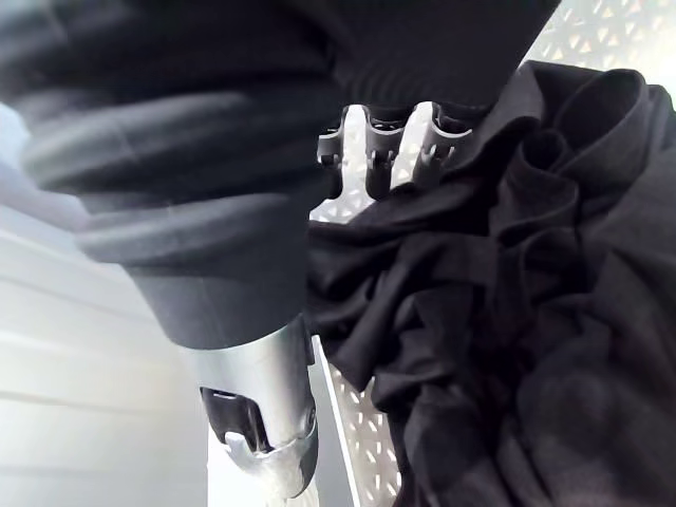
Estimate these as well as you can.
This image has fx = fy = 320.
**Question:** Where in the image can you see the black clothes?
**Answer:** (x=528, y=318)

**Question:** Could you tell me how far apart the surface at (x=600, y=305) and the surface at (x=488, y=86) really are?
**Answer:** 9.9 centimetres

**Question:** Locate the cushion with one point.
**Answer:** cushion not visible

